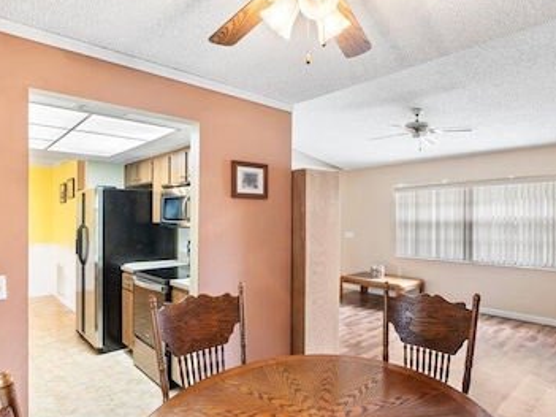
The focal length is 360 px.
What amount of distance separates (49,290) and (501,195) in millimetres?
7549

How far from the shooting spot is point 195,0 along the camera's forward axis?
1678mm

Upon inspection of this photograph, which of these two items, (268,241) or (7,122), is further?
(268,241)

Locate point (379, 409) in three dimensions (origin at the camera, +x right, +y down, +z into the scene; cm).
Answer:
(36, 69, 120)

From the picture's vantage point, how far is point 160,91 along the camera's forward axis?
8.04ft

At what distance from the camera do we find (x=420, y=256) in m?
5.86

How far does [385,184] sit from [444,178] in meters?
1.11

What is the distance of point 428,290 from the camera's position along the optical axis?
5.74 metres

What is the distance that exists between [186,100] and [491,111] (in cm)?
295

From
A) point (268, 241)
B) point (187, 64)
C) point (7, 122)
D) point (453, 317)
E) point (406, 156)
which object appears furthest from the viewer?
point (406, 156)

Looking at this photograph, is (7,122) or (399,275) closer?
(7,122)

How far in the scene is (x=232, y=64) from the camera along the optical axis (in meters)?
2.34

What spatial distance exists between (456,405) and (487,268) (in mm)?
4662

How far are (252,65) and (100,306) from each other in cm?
303

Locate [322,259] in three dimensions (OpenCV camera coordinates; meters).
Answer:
(0.41, 0.43, 3.07)

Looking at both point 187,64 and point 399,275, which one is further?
point 399,275

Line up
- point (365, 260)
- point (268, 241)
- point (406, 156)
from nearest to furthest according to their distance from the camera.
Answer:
point (268, 241) → point (406, 156) → point (365, 260)

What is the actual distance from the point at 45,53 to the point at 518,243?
5506 millimetres

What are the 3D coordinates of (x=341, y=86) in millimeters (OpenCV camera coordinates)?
(496, -903, 2655)

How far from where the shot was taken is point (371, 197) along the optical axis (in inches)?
262

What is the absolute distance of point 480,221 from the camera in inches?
202

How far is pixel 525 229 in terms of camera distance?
184 inches

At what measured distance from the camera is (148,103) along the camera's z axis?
2399mm
